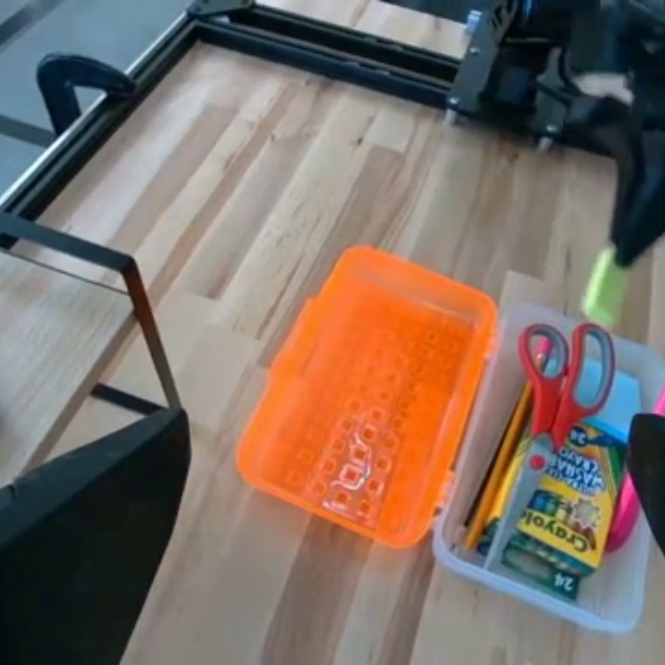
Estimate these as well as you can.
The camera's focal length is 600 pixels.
Would shifting the gripper slightly rightward, as seen by the camera, bring it nearer to the yellow-green crayon pack at pixel (555, 551)? yes
If I push the yellow-green crayon pack at pixel (555, 551) from its right side, will it move away from the centre or toward the centre of the photo? toward the centre
